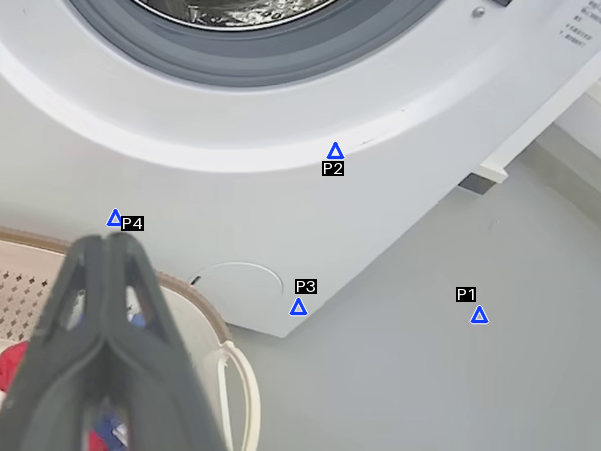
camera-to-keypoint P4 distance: 562 mm
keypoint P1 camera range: 1128 mm
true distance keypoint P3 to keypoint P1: 515 mm
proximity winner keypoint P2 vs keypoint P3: keypoint P2
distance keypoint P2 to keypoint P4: 221 mm
